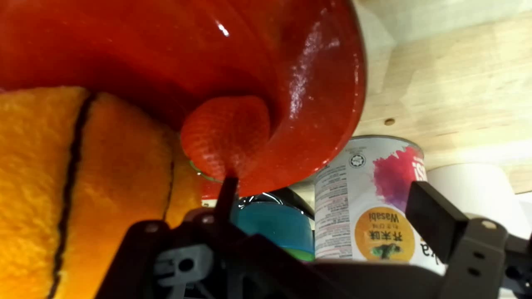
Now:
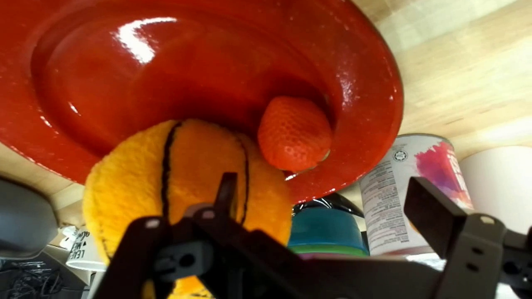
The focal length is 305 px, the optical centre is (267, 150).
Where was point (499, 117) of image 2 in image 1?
[483, 132]
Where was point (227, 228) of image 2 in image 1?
on the gripper
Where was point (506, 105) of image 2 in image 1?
[495, 120]
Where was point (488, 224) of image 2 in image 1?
on the gripper
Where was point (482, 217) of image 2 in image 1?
on the gripper
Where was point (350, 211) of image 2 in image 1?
[302, 212]
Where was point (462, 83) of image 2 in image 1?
[461, 89]
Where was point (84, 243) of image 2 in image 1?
out of view
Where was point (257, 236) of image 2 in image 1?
on the gripper
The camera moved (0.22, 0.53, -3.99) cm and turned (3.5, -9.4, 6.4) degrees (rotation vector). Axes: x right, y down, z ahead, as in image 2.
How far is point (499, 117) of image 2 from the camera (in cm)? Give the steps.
In image 1: (483, 132)
Lens distortion: small
Corrected for the turn = (483, 132) rotated by (-3.5, 9.4, -6.4) degrees = (564, 119)
Disparity in x = 564 - 499 = 65 px
Pixels from centre = 564 - 267 = 297 px
Depth = (focal length * move right - pixels from centre * move ahead) / disparity = (305 * 0.22 - 297 * (-3.99)) / 65 = (67.1 - (-1185.03)) / 65 = 1252.13 / 65 = 19.3 cm
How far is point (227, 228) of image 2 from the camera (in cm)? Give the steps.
In image 1: it moves with the camera, so can't triangulate
Depth: about 10.3 cm
